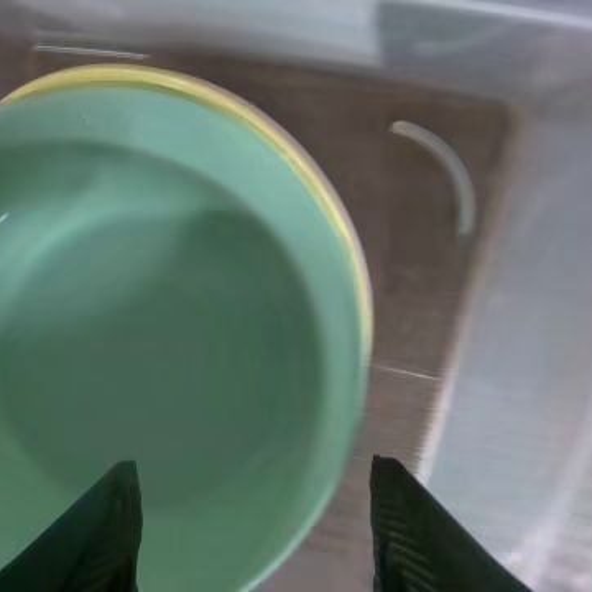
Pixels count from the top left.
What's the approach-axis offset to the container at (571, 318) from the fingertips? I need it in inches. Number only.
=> 2.8
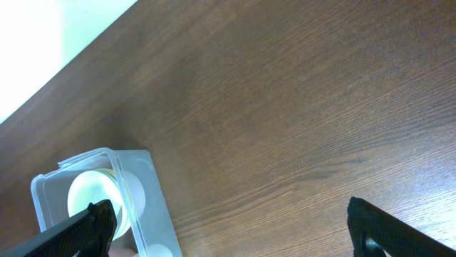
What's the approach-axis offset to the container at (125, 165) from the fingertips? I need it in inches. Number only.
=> 8.6
